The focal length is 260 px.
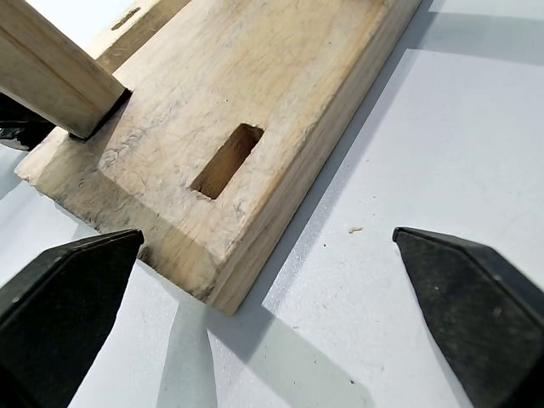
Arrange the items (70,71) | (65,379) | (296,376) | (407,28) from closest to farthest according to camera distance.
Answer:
1. (65,379)
2. (296,376)
3. (70,71)
4. (407,28)

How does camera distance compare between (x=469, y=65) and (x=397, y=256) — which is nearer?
(x=397, y=256)

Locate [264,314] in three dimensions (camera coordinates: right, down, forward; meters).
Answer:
(-0.002, 0.036, 0.098)

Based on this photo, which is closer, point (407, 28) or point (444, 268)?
point (444, 268)

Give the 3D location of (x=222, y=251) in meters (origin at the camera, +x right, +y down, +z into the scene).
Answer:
(-0.016, 0.010, 0.085)

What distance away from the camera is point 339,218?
10.8 cm

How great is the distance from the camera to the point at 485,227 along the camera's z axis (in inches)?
3.68

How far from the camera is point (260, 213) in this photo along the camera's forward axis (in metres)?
0.091

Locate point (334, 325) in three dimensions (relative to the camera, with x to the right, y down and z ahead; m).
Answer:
(0.022, 0.037, 0.090)

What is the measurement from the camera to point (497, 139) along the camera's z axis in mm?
108

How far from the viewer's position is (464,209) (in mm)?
98

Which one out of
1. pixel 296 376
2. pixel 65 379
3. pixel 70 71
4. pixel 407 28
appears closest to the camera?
pixel 65 379

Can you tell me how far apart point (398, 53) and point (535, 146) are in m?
0.082

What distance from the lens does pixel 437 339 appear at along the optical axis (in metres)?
0.078

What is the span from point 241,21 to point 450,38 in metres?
0.115

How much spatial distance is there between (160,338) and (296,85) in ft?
0.388

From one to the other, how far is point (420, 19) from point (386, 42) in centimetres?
4.6

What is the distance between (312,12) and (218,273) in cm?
13.9

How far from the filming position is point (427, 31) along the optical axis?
145mm

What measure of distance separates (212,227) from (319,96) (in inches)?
2.67

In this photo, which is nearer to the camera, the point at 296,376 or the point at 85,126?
the point at 296,376

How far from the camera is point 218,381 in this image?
9.0 cm

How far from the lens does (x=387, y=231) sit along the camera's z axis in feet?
0.331
